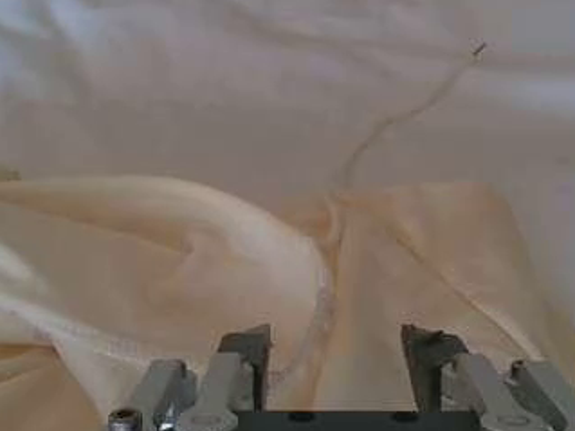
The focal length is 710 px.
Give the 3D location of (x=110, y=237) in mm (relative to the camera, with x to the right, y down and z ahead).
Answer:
(-73, 9, 295)

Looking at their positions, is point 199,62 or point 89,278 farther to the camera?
point 199,62

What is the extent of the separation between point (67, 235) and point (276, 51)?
264 millimetres

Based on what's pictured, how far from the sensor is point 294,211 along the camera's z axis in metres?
0.343

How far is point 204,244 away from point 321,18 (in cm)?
29.3

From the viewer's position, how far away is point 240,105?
17.73 inches

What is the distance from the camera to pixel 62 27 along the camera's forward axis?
0.531 metres

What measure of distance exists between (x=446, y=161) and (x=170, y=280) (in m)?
0.183

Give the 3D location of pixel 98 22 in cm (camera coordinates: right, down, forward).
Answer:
(-14.4, -14.7, 53.5)

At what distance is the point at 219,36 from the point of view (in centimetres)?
51.6

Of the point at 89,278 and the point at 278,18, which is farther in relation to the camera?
the point at 278,18

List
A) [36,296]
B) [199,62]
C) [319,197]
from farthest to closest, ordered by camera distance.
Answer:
1. [199,62]
2. [319,197]
3. [36,296]

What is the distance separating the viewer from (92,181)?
31.2 centimetres

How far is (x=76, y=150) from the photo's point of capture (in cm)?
41.3

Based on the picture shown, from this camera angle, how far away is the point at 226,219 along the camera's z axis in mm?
301

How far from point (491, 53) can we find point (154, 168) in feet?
0.827

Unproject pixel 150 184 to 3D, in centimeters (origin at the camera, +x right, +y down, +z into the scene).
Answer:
(-6.0, -1.4, 31.2)

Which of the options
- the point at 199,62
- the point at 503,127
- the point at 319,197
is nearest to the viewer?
the point at 319,197

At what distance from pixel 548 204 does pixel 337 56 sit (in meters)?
0.198

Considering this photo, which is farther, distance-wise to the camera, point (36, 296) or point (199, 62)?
point (199, 62)

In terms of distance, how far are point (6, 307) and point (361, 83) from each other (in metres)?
0.285

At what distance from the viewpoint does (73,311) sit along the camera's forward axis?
25.9cm

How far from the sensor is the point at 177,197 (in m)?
0.308
